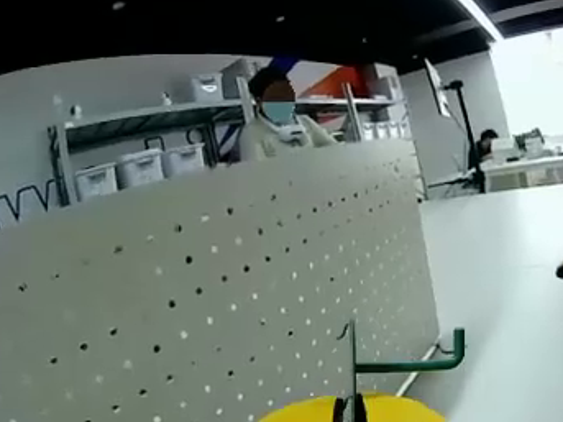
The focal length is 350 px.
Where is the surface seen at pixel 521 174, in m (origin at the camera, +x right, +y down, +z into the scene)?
(2.509, -0.428, 3.038)

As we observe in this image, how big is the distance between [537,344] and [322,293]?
39.4 centimetres

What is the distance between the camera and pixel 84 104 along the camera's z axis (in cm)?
242.2

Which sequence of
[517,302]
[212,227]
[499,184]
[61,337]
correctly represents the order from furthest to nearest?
[499,184] > [517,302] > [212,227] > [61,337]

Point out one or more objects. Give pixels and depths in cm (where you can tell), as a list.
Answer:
- pegboard (141,324): 23.0 cm
- green hook (409,366)
- counter (534,324): 47.5 cm

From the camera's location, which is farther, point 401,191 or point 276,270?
point 401,191

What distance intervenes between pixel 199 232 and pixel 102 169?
2005mm

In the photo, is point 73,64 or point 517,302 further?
point 73,64

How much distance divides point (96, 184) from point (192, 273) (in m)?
1.990

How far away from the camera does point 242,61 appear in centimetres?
290.1

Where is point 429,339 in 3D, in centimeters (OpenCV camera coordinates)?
(24.8, 22.0, 52.6)

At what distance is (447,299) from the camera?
702mm

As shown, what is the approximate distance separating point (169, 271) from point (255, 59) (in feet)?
12.488

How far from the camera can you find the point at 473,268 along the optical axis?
32.22 inches

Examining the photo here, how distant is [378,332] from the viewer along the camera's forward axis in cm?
42.3

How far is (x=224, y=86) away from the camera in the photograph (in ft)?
9.331

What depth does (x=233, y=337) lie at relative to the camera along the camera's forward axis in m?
0.281

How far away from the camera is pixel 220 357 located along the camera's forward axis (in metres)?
0.269
